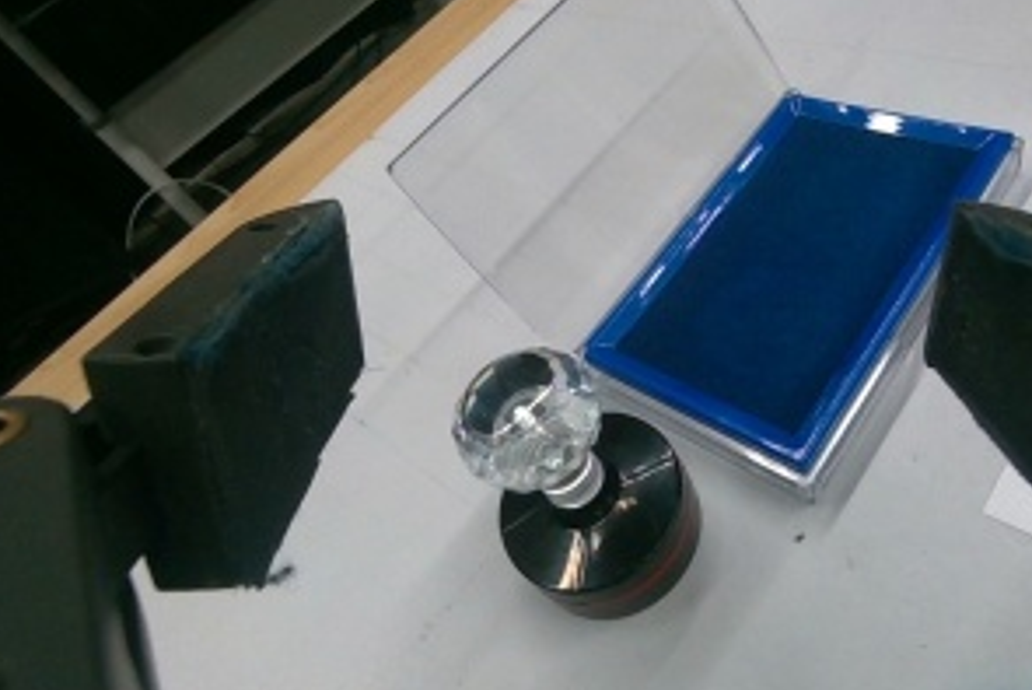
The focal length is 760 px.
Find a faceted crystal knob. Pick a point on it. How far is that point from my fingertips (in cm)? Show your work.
Where the fingertips would meet: at (639, 262), depth ≈ 10.8 cm
Faceted crystal knob: at (526, 429), depth ≈ 16.9 cm
Ahead = object depth − fingertip depth = 16.9 − 10.8 = 6.1 cm
Right of the fingertips ≈ -2.2 cm
Down from the fingertips ≈ 3.4 cm
Distance = √(ahead² + right² + down²) = √(6.1² + (-2.2)² + 3.4²) = 7.3 cm
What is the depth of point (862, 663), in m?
0.178
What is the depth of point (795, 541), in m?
0.201
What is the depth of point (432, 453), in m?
0.261
